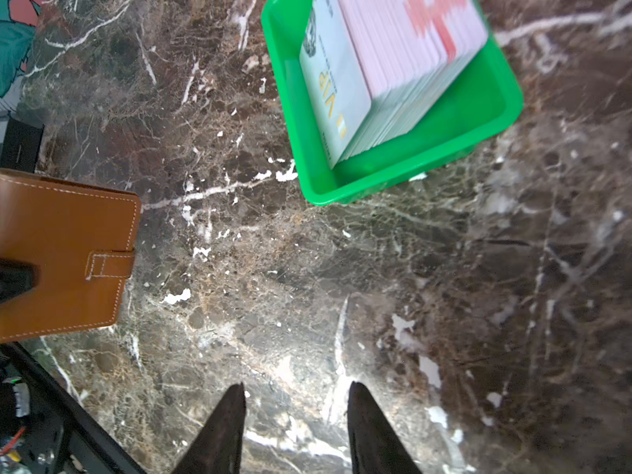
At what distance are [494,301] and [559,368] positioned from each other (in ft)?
0.11

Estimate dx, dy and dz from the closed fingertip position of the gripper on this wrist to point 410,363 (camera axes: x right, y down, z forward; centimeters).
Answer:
(6.0, 1.1, 5.5)

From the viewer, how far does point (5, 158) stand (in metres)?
0.33

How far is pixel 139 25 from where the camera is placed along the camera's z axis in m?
0.29

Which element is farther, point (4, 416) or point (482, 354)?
point (4, 416)

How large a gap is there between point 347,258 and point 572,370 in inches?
4.36

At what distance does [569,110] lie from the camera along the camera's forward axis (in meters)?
0.14

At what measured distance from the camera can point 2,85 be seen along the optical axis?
42.6cm

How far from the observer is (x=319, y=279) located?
17.2 centimetres

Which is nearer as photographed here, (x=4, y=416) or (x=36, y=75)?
(x=4, y=416)

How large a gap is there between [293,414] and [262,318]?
6.0 cm

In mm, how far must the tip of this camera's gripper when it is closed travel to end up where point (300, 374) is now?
81

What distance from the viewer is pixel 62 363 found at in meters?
0.27

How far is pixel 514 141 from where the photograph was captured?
145 millimetres

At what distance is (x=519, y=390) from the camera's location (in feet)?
0.42

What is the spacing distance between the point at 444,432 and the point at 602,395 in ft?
0.21

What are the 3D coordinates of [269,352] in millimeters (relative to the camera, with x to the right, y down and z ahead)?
(-32, 74, 178)

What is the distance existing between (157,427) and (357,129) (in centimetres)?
26.2

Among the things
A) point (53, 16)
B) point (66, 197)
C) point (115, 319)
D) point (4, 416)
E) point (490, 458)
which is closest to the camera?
point (490, 458)

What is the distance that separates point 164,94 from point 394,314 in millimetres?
286

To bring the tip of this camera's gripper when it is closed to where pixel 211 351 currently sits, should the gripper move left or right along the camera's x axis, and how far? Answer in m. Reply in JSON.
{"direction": "left", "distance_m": 0.072}

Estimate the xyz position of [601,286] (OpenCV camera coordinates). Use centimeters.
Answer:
(12.3, 2.0, 12.5)

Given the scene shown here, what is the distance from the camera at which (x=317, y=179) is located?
0.15 m

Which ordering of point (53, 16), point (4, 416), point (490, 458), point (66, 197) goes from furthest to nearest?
point (53, 16) > point (4, 416) > point (66, 197) > point (490, 458)

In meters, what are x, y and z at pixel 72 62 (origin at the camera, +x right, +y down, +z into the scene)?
(-0.338, -0.227, 0.349)

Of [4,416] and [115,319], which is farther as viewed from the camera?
[4,416]

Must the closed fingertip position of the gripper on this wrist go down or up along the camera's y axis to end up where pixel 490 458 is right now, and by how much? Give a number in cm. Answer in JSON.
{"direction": "down", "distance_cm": 4.4}
